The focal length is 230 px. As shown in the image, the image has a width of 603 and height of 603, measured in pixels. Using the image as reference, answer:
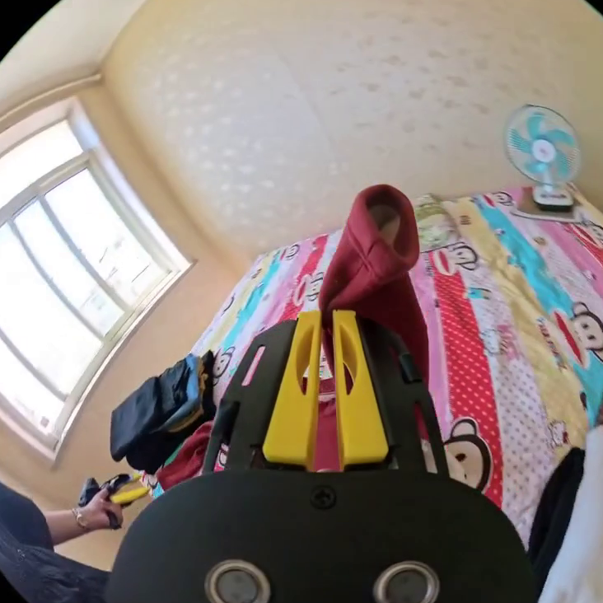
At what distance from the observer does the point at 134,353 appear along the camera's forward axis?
4.314 feet

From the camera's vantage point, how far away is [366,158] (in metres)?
1.162

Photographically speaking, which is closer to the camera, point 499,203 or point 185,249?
point 499,203

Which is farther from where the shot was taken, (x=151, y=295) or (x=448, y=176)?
(x=151, y=295)

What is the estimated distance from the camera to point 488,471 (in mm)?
287

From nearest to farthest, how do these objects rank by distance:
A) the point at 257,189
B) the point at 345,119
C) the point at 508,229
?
the point at 508,229, the point at 345,119, the point at 257,189

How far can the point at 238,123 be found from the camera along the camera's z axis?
1212 mm

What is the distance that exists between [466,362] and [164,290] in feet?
6.254

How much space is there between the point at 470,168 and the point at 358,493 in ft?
5.031

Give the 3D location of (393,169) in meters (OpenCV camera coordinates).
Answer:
(0.514, -0.776, 1.150)

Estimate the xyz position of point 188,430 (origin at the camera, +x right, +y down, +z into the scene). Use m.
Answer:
(-0.468, 0.505, 0.778)

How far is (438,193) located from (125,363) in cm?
224.2

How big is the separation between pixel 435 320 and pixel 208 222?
1.883m

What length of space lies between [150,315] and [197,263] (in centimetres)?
60.7

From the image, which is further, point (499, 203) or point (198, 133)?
point (198, 133)

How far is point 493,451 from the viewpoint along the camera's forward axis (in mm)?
310

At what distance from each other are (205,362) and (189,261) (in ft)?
3.666

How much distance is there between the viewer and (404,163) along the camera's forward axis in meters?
1.101

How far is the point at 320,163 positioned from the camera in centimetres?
126.6

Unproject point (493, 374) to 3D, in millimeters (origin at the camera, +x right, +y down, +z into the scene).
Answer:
(469, 173, 422)

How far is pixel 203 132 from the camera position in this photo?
129.8 cm

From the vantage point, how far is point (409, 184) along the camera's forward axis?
1169 mm

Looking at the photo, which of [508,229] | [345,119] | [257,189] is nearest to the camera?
[508,229]
